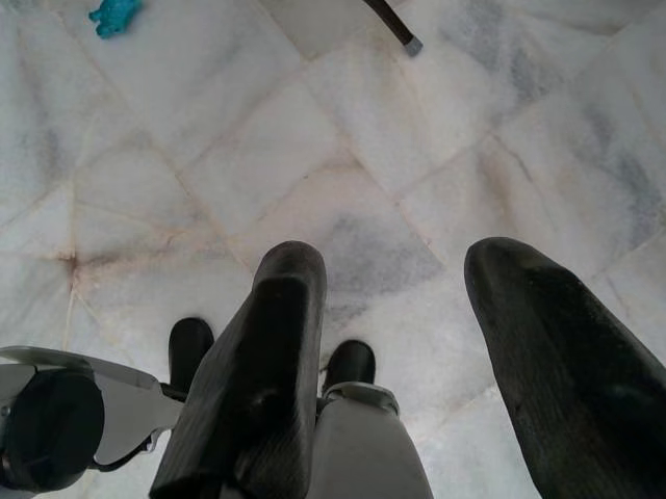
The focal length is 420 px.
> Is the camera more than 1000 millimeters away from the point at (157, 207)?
No.
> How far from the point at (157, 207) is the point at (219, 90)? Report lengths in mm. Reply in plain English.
Around 221 millimeters.
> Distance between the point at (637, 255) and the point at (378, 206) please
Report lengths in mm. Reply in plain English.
Roughly 417 millimeters in a straight line.
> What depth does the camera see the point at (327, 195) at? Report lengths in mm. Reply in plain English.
Estimated at 681 millimeters.
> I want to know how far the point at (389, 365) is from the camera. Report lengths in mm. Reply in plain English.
Approximately 646 millimeters.
